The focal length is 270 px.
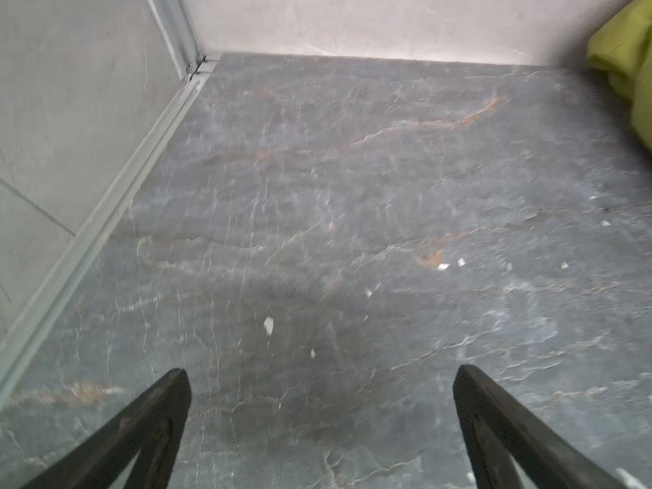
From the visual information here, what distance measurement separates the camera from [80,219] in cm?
28.1

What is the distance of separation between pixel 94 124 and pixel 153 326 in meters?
0.239

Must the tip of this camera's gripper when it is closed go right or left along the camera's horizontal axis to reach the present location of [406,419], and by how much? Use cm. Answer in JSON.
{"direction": "right", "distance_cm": 4.7}

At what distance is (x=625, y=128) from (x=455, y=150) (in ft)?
0.570

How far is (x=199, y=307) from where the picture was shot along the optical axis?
18.9 centimetres

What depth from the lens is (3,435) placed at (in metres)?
0.155

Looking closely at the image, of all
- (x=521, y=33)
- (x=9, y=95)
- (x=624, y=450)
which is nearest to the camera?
(x=624, y=450)

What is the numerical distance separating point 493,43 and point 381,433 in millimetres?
432

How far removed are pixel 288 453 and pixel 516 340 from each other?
0.150 m

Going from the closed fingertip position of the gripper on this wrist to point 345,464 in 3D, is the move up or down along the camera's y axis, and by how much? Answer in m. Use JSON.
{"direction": "down", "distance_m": 0.060}

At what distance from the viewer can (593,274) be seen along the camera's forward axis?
0.196 m

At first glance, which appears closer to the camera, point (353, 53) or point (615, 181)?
point (615, 181)

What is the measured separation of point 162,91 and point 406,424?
44.7 cm

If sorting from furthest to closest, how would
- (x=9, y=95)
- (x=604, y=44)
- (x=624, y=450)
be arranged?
(x=604, y=44)
(x=9, y=95)
(x=624, y=450)

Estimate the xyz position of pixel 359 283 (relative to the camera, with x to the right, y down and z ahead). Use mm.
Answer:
(24, 25, 196)

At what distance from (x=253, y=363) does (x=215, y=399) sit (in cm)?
2.7

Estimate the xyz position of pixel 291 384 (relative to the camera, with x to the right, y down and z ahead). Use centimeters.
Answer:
(-2.1, 7.7, 16.6)

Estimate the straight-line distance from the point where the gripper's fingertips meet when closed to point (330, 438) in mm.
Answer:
77

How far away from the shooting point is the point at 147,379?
0.168m

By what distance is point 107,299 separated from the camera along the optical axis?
19.3cm

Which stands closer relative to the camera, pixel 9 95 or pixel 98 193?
pixel 9 95

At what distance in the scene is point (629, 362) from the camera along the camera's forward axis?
0.555ft

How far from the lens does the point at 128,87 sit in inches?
12.55

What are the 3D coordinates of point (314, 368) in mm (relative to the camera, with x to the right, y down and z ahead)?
(-7, 70, 170)

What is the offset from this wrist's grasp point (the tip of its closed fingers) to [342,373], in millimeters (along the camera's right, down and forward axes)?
(11, 25, 72)

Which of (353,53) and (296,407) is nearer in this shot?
(296,407)

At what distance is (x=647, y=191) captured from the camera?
0.230m
